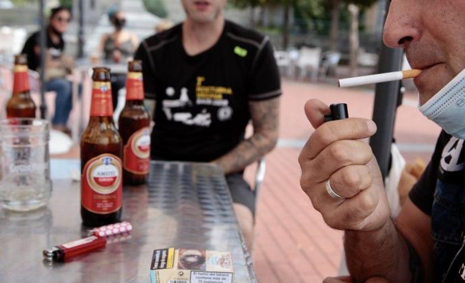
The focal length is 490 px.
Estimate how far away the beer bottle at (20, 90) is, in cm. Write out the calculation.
Opposite edges: (21, 54), (21, 117)
Physical size ≈ 24.9 cm
Size in the image = 117 − 54 = 63 px
Depth = focal length × physical size / size in the image = 490 × 24.9 / 63 = 193.7 cm
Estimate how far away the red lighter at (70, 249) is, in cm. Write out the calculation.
Opposite edges: (44, 258), (106, 240)
Physical size ≈ 16.4 cm
Size in the image = √((106 − 44)² + (258 − 240)²) = 65 px
Depth = focal length × physical size / size in the image = 490 × 16.4 / 65 = 123.6 cm
